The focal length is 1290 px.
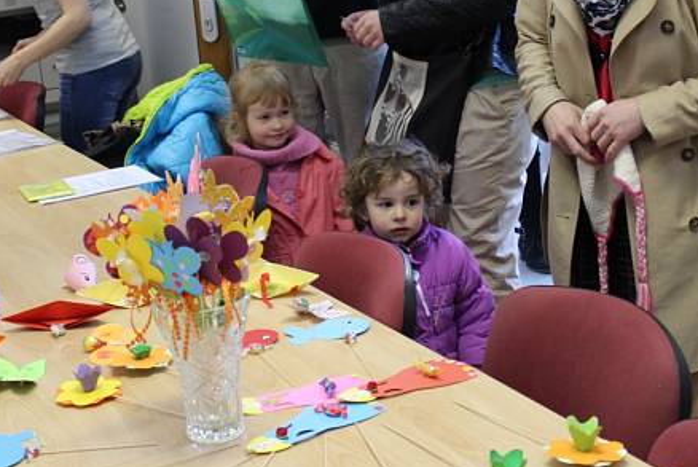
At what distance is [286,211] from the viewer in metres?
3.32

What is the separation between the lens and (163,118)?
3799 mm

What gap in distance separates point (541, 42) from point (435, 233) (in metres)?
0.48

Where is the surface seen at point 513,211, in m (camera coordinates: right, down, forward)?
(0.40, -0.05, 3.16)

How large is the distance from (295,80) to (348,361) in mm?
1741

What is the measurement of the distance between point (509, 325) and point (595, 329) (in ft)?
0.53

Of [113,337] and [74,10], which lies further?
[74,10]

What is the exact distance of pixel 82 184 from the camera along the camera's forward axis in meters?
3.22

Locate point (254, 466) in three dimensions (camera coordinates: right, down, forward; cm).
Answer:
(-12, 31, 172)

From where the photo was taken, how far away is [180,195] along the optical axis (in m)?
1.75

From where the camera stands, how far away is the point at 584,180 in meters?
2.54

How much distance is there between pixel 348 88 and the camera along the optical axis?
3605 mm

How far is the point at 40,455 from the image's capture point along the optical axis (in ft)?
5.92

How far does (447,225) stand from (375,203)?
1.17ft

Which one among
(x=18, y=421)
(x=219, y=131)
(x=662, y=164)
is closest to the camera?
(x=18, y=421)

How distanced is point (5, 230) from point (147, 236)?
4.41 feet

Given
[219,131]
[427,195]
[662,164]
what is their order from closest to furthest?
1. [662,164]
2. [427,195]
3. [219,131]

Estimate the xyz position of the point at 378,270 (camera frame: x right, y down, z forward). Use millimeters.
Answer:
(57, 71, 2511)

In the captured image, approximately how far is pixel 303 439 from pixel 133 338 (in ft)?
1.70

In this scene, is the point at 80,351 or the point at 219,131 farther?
the point at 219,131

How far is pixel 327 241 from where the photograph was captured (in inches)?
105

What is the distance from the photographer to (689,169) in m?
2.45

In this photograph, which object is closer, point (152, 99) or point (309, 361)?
point (309, 361)
